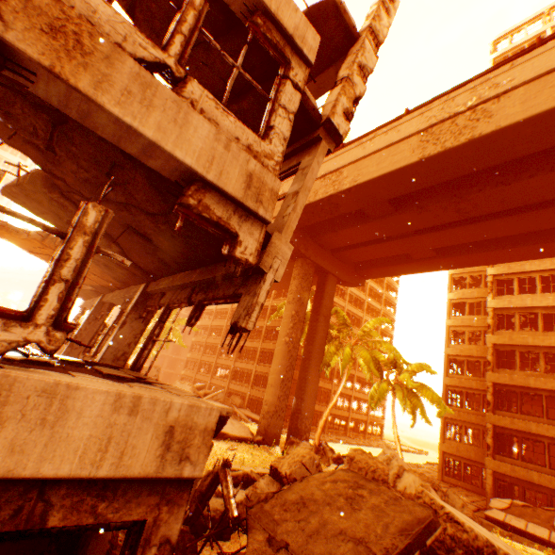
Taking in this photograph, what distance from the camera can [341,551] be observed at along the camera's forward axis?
450cm

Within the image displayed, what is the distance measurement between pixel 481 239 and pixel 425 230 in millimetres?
3275

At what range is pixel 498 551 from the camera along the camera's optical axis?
17.7 ft

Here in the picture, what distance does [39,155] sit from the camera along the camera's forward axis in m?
4.58

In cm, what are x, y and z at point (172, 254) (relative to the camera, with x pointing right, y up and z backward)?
(-207, 44, -596)

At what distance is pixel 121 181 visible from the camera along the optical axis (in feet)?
14.4

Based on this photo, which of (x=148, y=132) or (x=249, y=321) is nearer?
(x=148, y=132)

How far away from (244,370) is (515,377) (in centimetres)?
2951

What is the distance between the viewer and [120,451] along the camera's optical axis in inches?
100.0

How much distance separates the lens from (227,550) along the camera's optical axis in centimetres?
630

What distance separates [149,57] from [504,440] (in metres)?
32.6

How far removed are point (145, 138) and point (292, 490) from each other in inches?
267

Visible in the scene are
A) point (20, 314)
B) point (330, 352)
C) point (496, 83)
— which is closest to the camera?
point (20, 314)

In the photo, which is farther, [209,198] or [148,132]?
[209,198]

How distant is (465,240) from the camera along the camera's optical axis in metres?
19.3

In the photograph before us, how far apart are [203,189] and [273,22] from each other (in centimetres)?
308

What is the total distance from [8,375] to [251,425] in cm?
2667

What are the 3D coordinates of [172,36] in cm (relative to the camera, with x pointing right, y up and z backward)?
(-120, 276, -353)

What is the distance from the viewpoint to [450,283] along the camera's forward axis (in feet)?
109

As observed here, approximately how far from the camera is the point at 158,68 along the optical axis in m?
3.34

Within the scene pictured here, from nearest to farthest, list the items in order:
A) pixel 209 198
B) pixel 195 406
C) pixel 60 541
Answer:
pixel 195 406, pixel 209 198, pixel 60 541

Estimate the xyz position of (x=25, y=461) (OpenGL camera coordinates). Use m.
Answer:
(-1.82, -1.33, -2.14)

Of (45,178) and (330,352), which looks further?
(330,352)
